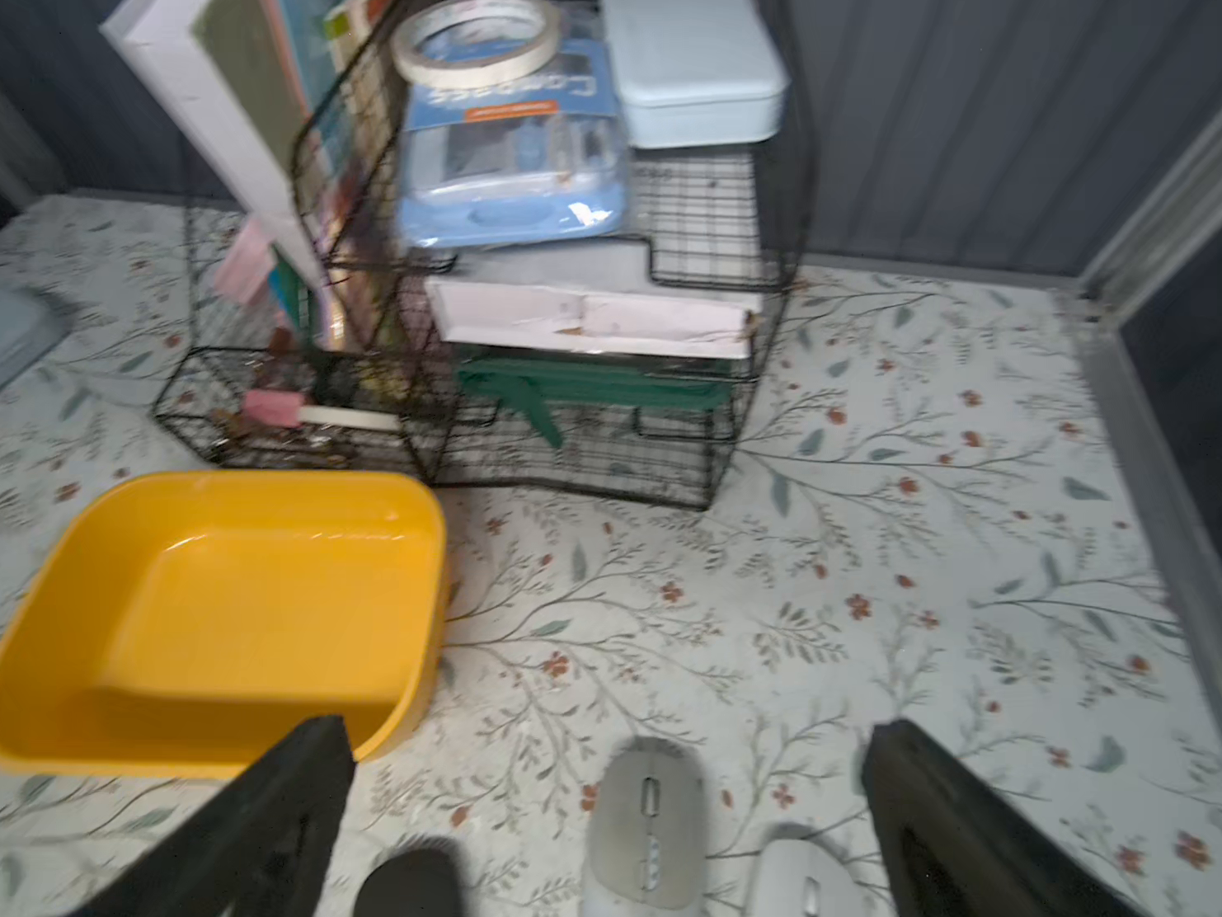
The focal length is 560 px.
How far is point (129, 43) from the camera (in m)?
0.25
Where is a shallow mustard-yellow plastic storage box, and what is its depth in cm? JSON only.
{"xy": [232, 604], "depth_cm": 38.6}
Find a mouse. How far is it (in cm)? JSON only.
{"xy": [645, 830], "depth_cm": 30.0}
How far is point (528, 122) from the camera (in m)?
0.28
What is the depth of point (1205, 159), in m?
0.45
